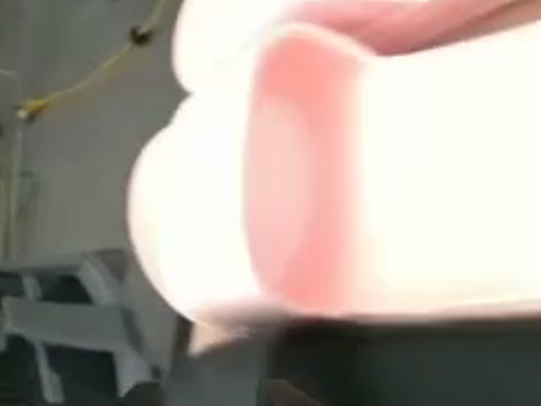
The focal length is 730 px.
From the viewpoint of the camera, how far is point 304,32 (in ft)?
0.762

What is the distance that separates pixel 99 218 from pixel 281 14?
2236 mm

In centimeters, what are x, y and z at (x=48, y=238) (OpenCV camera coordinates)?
(-83.6, 13.1, 264.9)

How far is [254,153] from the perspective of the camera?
0.727 ft

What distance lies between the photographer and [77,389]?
1.220m

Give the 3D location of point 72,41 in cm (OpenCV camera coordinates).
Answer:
(-82.0, -66.5, 299.5)

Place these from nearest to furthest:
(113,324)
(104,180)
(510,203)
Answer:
(510,203) → (113,324) → (104,180)

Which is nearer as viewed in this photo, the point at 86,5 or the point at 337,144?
the point at 337,144

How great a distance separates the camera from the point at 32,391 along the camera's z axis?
3.840 ft

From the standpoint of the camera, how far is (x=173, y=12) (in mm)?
2469

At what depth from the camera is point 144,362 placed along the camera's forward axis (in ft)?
4.276

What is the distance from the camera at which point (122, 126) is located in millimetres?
2480

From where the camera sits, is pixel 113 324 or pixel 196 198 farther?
pixel 113 324

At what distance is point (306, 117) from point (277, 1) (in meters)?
0.044

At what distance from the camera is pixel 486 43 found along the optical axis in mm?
218

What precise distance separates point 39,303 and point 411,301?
1.163 m

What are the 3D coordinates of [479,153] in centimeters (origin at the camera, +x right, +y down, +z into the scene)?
(5.4, -1.2, 20.7)

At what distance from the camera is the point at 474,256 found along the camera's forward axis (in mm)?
197

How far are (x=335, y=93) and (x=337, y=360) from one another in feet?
0.268

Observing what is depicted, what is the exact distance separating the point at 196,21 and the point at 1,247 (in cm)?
289.1

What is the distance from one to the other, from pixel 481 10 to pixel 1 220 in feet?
9.954

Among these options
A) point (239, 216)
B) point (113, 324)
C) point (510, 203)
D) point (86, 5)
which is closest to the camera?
point (510, 203)

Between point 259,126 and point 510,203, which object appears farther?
point 259,126
